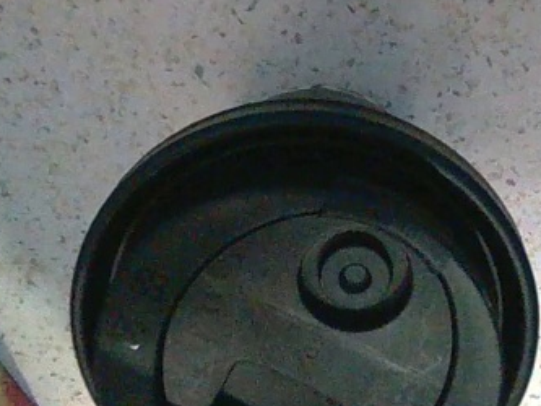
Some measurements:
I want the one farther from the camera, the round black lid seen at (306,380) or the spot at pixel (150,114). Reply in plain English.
Of the round black lid seen at (306,380) and the spot at pixel (150,114), the more remote from the camera is the spot at pixel (150,114).
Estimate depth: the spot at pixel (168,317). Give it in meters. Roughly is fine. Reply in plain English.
The camera sees the spot at pixel (168,317) at a depth of 0.11 meters.
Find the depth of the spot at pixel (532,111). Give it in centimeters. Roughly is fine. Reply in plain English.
The spot at pixel (532,111) has a depth from the camera of 21 centimeters.
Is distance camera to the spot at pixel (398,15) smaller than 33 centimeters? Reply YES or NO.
YES.
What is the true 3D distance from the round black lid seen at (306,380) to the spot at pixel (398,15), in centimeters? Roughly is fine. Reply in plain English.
The estimated distance from the spot at pixel (398,15) to the round black lid seen at (306,380) is 13 centimeters.
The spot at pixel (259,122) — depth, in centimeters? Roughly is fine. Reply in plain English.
The range from the camera to the spot at pixel (259,122) is 11 centimeters.
